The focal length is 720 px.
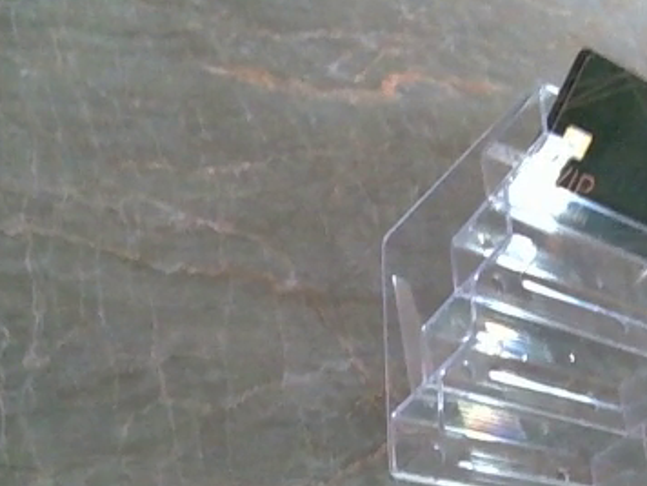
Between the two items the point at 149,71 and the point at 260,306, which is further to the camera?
the point at 149,71

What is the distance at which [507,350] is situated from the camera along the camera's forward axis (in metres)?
0.25

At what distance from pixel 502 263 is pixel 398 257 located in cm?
6.1

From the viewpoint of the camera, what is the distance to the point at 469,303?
0.23 metres

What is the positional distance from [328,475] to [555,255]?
0.353ft

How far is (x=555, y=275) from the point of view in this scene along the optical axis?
0.24 meters

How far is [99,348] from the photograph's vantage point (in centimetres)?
22.0

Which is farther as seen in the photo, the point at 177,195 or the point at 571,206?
the point at 177,195

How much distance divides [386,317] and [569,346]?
0.07 meters

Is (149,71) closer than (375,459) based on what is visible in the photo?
No

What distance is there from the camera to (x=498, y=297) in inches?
9.47

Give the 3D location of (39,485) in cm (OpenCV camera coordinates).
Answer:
(-7.6, 6.5, 19.1)

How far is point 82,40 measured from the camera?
284 millimetres

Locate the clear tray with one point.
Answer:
(620, 406)

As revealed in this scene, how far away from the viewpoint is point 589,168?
24.1cm

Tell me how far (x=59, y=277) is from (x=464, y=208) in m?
0.14

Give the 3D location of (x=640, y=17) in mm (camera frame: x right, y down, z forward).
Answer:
(257, -182, 580)

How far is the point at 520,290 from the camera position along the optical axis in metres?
0.24
